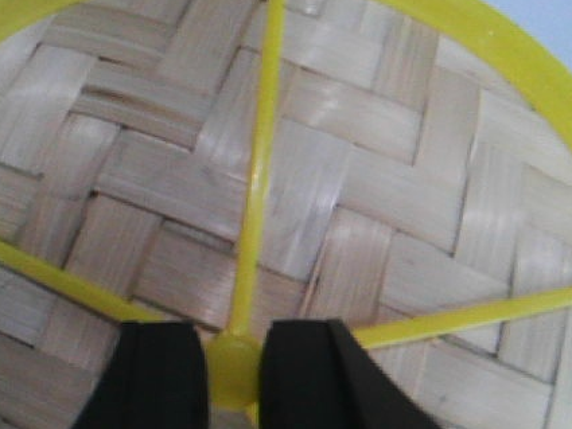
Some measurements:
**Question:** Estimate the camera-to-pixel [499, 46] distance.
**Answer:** Looks like 0.162 meters.

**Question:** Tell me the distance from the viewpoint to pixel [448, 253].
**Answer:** Its depth is about 0.143 meters.

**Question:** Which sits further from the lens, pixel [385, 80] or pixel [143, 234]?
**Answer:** I'd go with pixel [385, 80].

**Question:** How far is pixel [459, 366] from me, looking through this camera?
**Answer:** Pixel [459, 366] sits about 0.136 meters away.

